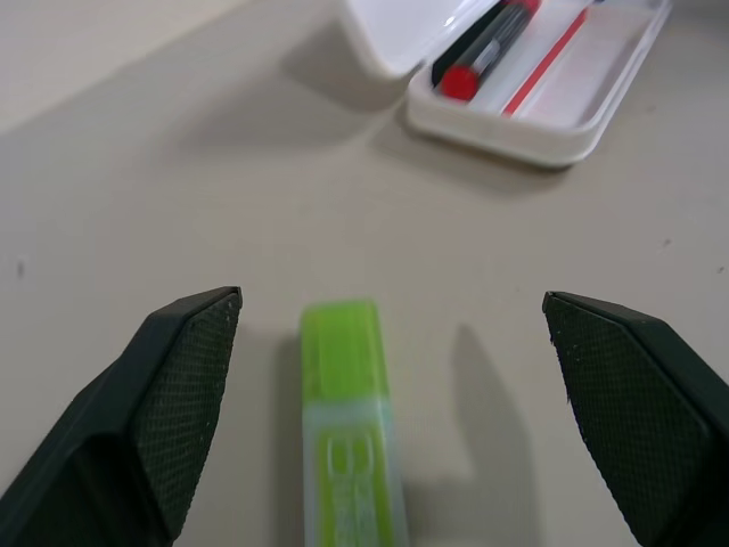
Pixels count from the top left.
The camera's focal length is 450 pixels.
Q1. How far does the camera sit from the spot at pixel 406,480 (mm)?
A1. 120 millimetres

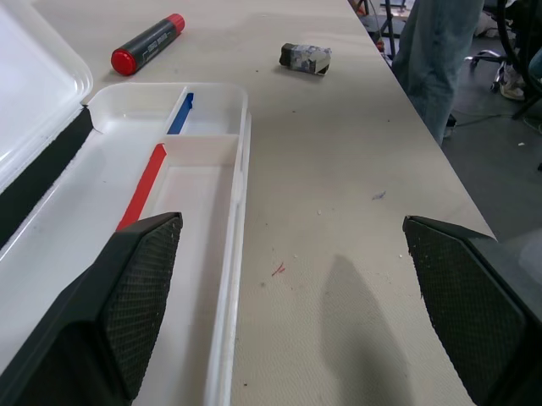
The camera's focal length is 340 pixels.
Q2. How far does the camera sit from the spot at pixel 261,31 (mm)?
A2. 347 millimetres

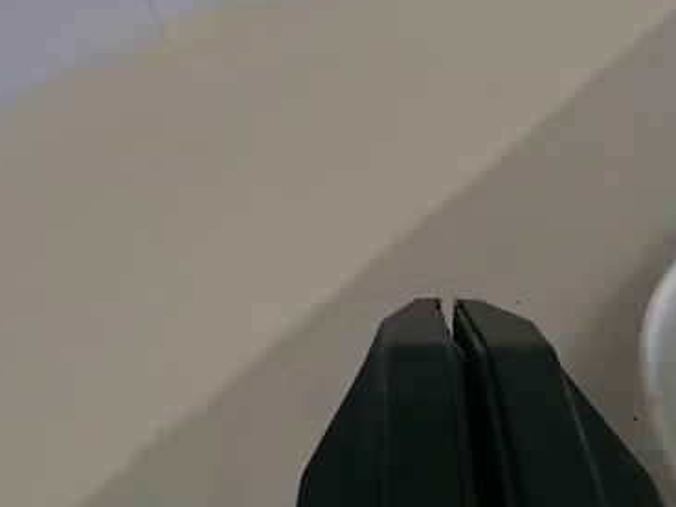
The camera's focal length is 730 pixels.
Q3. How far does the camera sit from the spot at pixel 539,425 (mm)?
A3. 65 millimetres

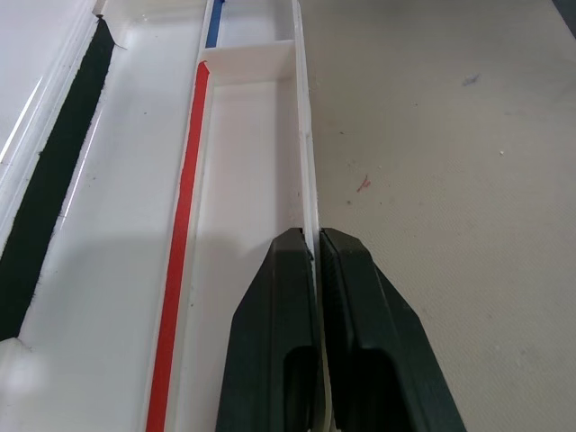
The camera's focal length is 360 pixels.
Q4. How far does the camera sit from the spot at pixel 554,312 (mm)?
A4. 95 millimetres

